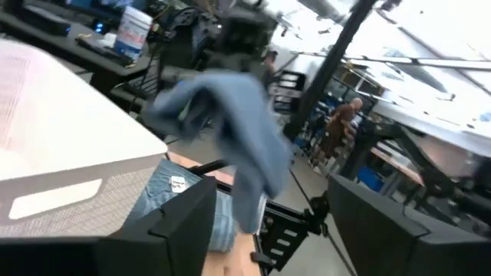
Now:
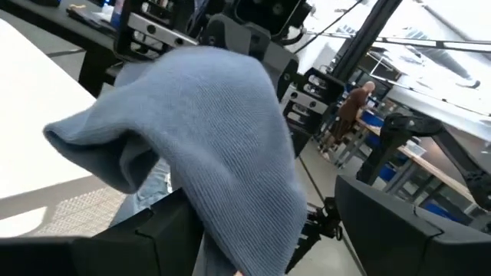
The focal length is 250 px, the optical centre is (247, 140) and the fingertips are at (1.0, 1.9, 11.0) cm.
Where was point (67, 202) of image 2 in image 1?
[113, 179]
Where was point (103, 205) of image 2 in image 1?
[132, 187]
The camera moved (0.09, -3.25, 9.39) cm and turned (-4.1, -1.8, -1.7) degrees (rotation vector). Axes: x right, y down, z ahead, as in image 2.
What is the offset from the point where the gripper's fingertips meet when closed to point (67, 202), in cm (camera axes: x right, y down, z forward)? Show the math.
Same point in image 1: (113, 179)
Lens distortion: small
Without the rotation = (113, 179) rotated by (4.1, 1.8, 1.7) degrees = (123, 157)
Disparity in x = 123 - 67 = 56 px
Pixels from centre = 123 - 247 = -124 px
Depth = (focal length * move right - pixels from centre * move ahead) / disparity = (250 * 0.09 - (-124) * 9.39) / 56 = (22.5 - (-1164.36)) / 56 = 1186.86 / 56 = 21.2 cm
Right of the camera: about -15.6 cm
Down from the camera: about 5.3 cm
From the fingertips = (right, down, depth) - fingertips = (-15.6, 5.3, 21.2) - (1.0, 1.9, 11.0) = (-16.6, 3.4, 10.2) cm
Between the fingers? no
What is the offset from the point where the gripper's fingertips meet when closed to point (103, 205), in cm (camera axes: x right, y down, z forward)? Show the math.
Same point in image 1: (132, 187)
Lens distortion: small
Without the rotation = (132, 187) rotated by (4.1, 1.8, 1.7) degrees = (141, 165)
Disparity in y = 165 - 205 = -40 px
Pixels from centre = 165 - 140 = 25 px
Depth = (focal length * move down - pixels from centre * move ahead) / disparity = (250 * (-3.25) - 25 * 9.39) / (-40) = (-812.5 - 234.75) / (-40) = -1047.25 / (-40) = 26.2 cm
Right of the camera: about -15.3 cm
Down from the camera: about 6.9 cm
From the fingertips = (right, down, depth) - fingertips = (-15.3, 6.9, 26.2) - (1.0, 1.9, 11.0) = (-16.3, 5.0, 15.2) cm
Between the fingers? no
